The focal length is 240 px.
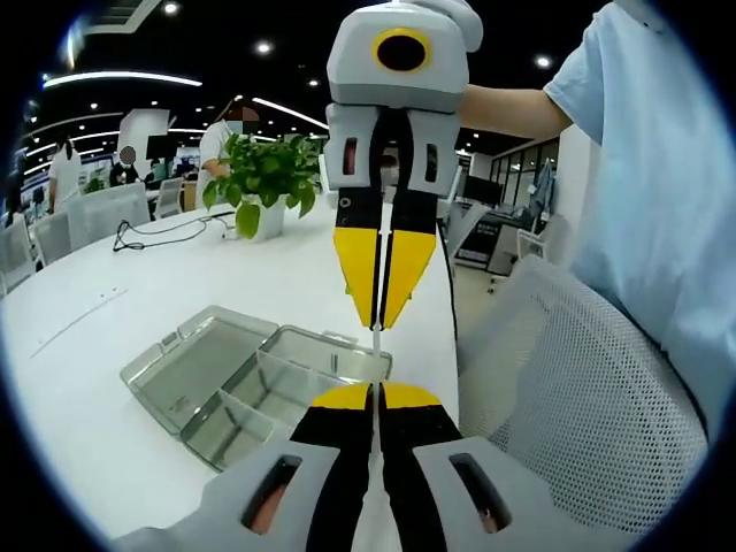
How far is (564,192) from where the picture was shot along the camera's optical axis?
70.74 inches

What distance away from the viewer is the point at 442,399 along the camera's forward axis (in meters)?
0.226

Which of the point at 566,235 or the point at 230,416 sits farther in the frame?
the point at 566,235

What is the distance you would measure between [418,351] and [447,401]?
86mm

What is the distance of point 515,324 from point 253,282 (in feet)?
1.361

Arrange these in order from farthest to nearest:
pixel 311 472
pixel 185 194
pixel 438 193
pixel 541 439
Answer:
pixel 185 194
pixel 541 439
pixel 438 193
pixel 311 472

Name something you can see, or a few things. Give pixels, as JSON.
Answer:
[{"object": "white mesh chair", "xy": [575, 391]}, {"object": "thin clear divider", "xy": [377, 350]}]

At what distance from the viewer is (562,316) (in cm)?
18.3

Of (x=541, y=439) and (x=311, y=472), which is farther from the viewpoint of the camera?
(x=541, y=439)

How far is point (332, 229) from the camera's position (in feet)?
2.694

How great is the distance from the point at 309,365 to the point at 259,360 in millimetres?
61

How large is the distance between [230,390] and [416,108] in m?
0.242

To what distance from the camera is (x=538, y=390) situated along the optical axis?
0.587ft

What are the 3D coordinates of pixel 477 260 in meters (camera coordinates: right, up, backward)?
(1.453, 0.199, -3.168)

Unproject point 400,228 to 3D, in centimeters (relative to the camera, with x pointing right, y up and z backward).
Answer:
(1.3, 2.2, -11.1)

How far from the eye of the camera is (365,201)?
115 millimetres

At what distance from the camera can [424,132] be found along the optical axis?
0.120 metres

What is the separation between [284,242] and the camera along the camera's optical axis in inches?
24.95
